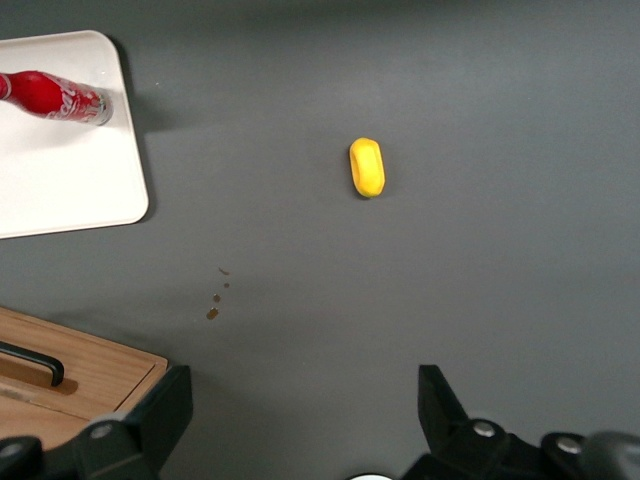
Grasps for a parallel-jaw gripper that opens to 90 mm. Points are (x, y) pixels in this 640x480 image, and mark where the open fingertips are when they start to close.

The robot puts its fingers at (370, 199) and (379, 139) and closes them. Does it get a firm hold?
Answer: Yes

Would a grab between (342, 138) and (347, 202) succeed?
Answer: No

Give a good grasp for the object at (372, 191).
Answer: [[344, 170], [388, 164]]

